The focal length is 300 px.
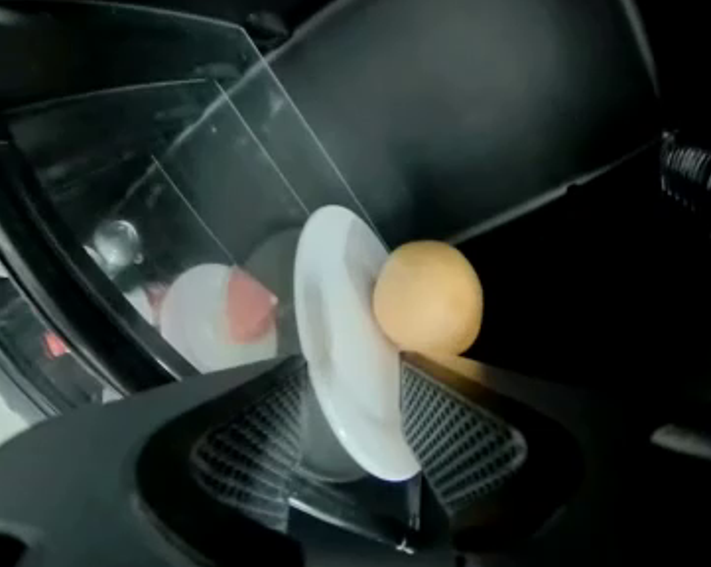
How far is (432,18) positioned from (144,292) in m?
0.473

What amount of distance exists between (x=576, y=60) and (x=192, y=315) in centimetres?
45.4

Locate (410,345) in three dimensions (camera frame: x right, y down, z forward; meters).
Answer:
(0.027, 0.031, 0.148)

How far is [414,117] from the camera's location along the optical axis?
24.9cm

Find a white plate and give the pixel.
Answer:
(343, 345)

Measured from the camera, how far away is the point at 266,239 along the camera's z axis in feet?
1.091

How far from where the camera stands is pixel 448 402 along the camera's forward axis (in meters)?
0.080

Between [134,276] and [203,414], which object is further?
[134,276]

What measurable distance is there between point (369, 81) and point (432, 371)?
26.3 cm

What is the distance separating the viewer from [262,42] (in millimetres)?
211

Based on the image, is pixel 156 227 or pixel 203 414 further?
pixel 156 227

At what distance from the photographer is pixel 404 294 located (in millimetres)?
153

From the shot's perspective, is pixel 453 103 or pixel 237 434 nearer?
pixel 237 434

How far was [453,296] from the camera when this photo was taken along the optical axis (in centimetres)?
14.8

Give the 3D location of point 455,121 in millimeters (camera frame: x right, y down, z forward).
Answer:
(97, -149, 244)

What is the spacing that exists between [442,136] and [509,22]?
128 millimetres

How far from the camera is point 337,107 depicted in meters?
0.256

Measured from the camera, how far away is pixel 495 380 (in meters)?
0.076
